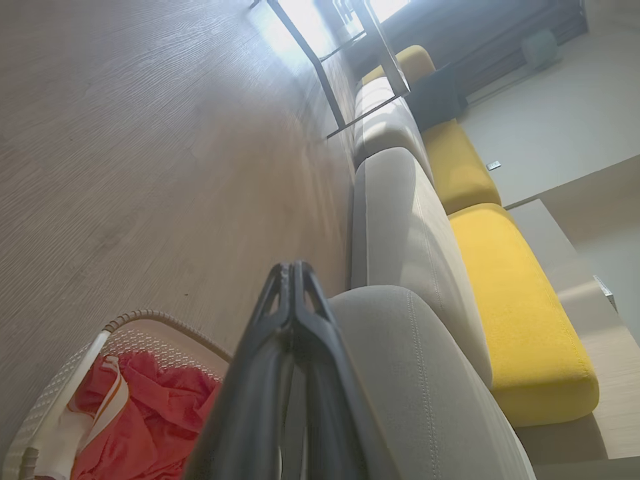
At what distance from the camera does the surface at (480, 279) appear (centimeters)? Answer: 158.8 centimeters.
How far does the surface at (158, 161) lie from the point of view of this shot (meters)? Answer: 0.678 meters.
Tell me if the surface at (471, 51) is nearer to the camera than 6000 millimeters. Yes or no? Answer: Yes.
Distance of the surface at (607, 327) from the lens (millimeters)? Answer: 1614 millimeters.
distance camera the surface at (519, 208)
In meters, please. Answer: 2.185 meters.
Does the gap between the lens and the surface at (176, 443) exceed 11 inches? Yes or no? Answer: Yes.
